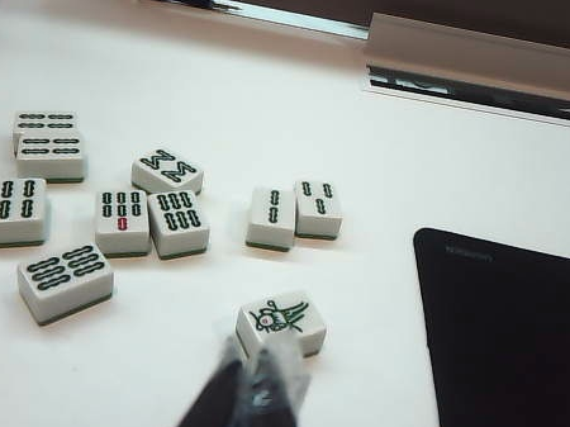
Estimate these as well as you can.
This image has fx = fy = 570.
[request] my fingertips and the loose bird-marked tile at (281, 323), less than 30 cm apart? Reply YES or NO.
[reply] YES
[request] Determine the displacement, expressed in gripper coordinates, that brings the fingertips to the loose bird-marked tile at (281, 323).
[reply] 0.5 cm left, 17.0 cm down, 17.2 cm forward
